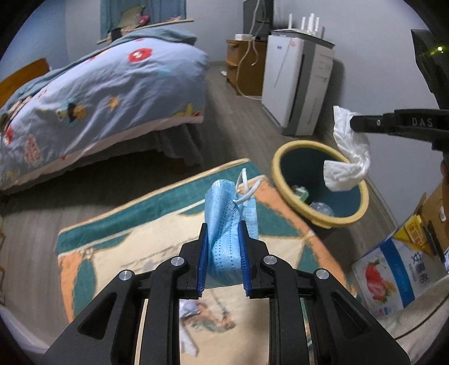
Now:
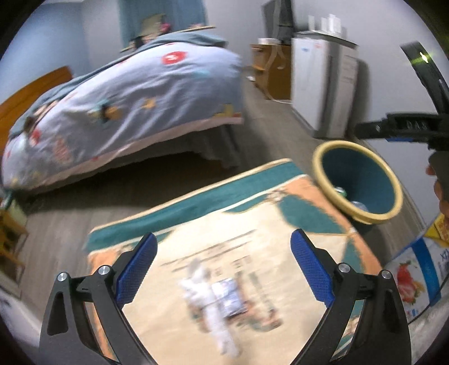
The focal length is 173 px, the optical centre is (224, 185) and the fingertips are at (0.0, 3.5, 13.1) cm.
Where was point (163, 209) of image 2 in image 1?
[122, 211]
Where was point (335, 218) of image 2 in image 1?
[292, 221]
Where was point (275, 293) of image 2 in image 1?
[227, 296]
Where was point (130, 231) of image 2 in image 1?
[92, 233]
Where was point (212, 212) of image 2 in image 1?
[167, 214]
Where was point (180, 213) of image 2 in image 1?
[138, 215]
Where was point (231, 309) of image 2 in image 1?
[184, 311]
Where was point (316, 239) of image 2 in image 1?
[270, 242]
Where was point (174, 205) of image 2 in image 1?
[133, 206]
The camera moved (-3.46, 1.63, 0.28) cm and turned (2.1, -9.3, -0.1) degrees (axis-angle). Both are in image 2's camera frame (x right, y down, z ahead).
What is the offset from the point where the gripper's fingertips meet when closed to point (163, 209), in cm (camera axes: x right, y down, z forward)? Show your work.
Match in image 1: (122, 211)
Lens distortion: too large to triangulate
Depth by eye ≈ 33.1 cm
Right of the camera ≈ -12.3 cm
Down from the camera ≈ 4.8 cm
Offset = (right, down, depth) - fingertips = (-12.3, 4.8, 33.1) - (0.0, 3.5, 13.1) = (-12.3, 1.3, 20.0) cm
Between the fingers? no
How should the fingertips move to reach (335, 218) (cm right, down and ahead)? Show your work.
Match in image 1: (292, 221)
Lens distortion: too large to triangulate
Depth by eye ≈ 27.4 cm
Right of the camera ≈ 21.0 cm
Down from the camera ≈ 6.2 cm
Offset = (right, down, depth) - fingertips = (21.0, 6.2, 27.4) - (0.0, 3.5, 13.1) = (21.0, 2.7, 14.3) cm
Between the fingers? no
